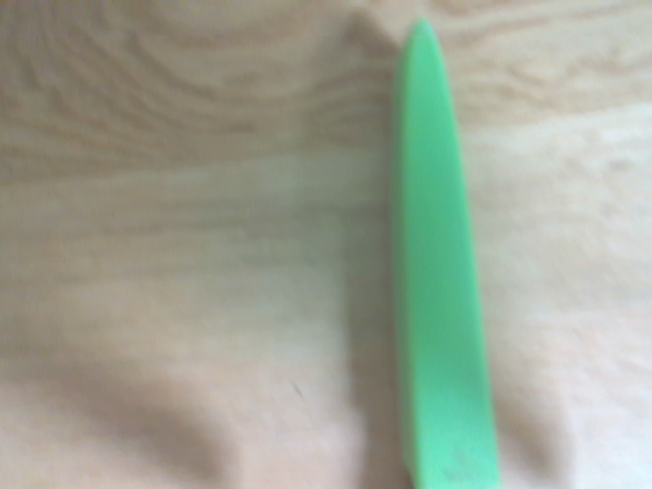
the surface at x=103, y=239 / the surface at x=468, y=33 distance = 4 inches
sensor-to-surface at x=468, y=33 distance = 6 inches
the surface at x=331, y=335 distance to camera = 6 inches
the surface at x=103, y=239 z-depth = 6 inches
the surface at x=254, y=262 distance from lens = 6 inches
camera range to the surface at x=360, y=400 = 6 inches
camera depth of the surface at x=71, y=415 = 6 inches
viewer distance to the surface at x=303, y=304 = 6 inches
